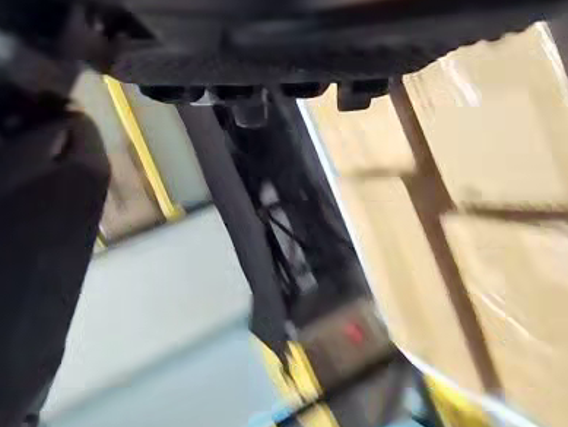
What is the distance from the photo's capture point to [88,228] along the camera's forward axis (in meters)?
0.07

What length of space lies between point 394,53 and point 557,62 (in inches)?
12.13

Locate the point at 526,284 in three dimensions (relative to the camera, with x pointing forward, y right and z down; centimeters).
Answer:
(41.7, 20.8, 6.1)

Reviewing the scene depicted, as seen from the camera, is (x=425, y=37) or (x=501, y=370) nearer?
(x=425, y=37)

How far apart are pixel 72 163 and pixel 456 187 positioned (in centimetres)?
43.0

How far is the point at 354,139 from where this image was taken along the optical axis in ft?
1.76

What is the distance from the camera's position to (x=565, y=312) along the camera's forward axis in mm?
395

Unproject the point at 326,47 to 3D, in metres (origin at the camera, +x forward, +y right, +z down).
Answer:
(0.064, 0.006, -0.024)

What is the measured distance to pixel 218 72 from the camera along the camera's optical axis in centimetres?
7.2

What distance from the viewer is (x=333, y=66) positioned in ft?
0.24

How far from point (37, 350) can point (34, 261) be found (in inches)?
0.68

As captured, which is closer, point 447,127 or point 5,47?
point 5,47

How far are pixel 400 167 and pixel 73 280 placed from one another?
0.46 m

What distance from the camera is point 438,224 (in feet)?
1.57

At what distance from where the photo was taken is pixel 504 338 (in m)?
0.47

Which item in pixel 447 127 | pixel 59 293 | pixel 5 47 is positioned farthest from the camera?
pixel 447 127

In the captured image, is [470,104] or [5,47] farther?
[470,104]

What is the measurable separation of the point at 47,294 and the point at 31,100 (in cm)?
3.0

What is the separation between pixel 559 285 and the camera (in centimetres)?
38.7

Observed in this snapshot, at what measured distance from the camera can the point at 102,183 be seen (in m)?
0.07

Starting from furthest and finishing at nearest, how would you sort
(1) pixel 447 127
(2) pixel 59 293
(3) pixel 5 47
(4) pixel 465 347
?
(4) pixel 465 347, (1) pixel 447 127, (2) pixel 59 293, (3) pixel 5 47

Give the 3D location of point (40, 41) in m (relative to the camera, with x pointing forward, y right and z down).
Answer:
(0.048, -0.028, -0.020)
